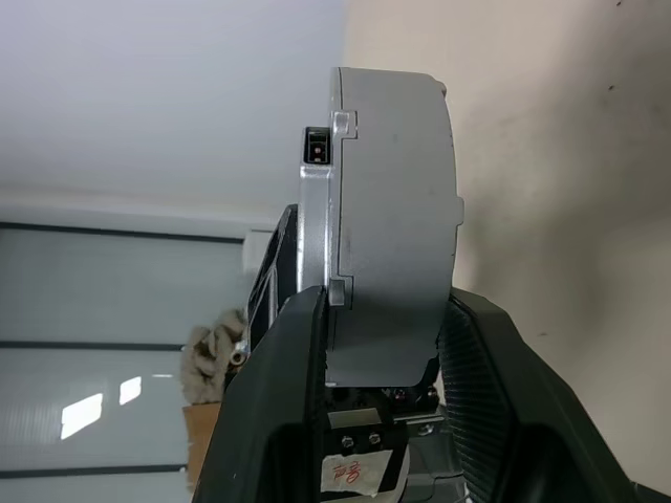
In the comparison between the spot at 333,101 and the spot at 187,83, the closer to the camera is the spot at 333,101.
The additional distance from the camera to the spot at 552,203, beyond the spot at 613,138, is 31 mm.
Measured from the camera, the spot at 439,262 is 86 mm away.
